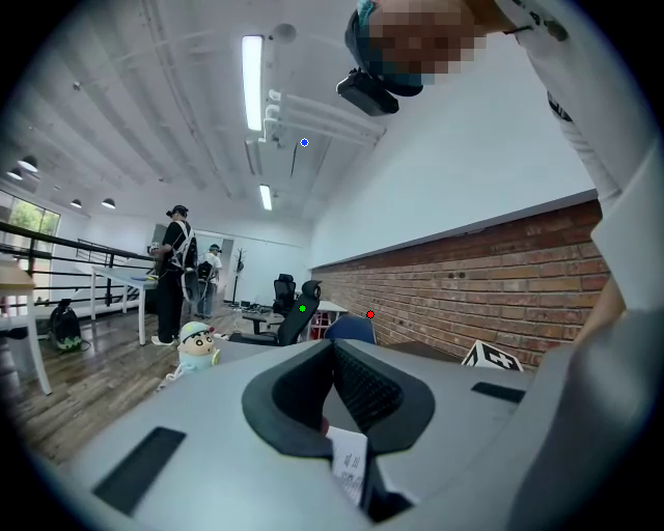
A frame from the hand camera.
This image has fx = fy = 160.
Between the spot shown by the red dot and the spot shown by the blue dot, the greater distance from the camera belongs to the spot shown by the blue dot.
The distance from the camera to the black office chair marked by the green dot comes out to 1.4 m.
